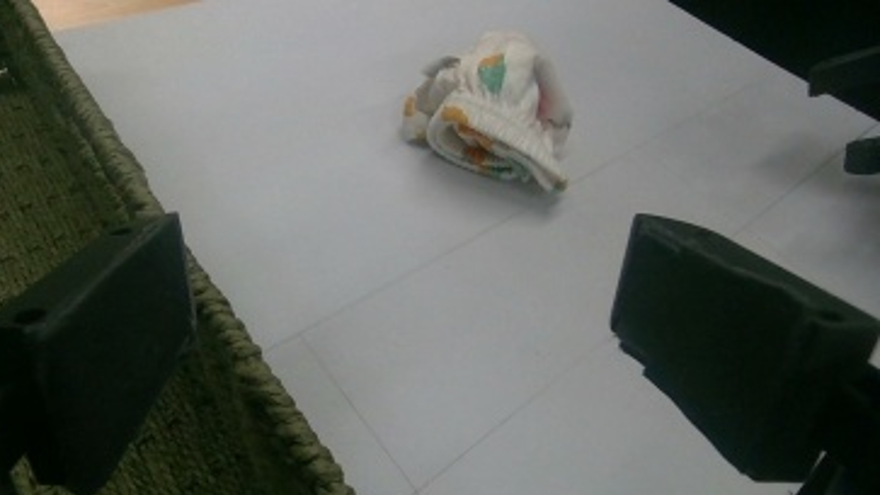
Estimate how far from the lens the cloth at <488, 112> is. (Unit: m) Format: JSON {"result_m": 0.303}
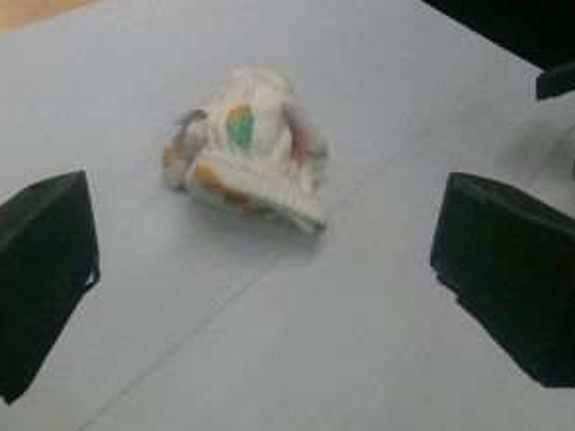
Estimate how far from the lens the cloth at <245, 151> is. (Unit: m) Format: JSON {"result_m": 0.244}
